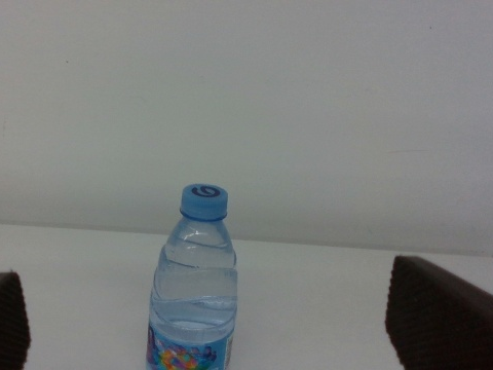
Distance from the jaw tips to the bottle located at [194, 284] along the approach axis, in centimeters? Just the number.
20.2

